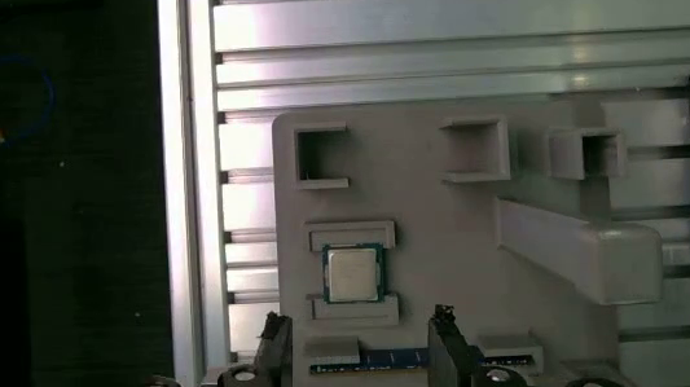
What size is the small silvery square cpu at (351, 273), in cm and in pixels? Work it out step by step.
Physical size ≈ 3.6 cm
Opposite edges: (324, 274), (382, 272)
Size in the image = √((382 − 324)² + (274 − 272)²) = 58 px
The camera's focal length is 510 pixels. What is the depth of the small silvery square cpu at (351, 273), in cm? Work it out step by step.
Depth = focal length × physical size / size in the image = 510 × 3.6 / 58 = 31.7 cm
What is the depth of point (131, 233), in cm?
120.1
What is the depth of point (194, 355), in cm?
33.8
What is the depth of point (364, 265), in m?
0.319
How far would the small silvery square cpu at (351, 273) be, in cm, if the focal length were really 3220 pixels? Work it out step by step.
Depth = focal length × physical size / size in the image = 3220 × 3.6 / 58 = 199.9 cm
